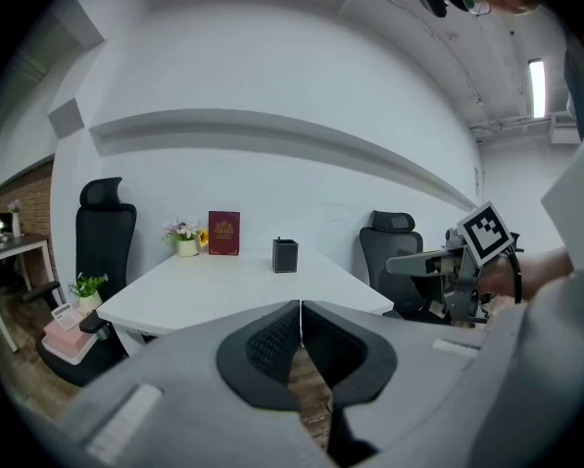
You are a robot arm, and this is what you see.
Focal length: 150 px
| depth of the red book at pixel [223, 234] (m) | 0.709 |
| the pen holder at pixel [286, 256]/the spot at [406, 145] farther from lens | spot at [406, 145] |
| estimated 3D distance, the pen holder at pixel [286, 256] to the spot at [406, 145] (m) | 1.209 |
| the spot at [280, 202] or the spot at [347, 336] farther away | spot at [280, 202] |
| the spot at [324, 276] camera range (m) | 0.553 |
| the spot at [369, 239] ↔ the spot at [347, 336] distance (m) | 0.969 |
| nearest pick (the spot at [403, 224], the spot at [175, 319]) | spot at [175, 319] |
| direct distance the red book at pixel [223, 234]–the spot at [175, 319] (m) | 0.498 |
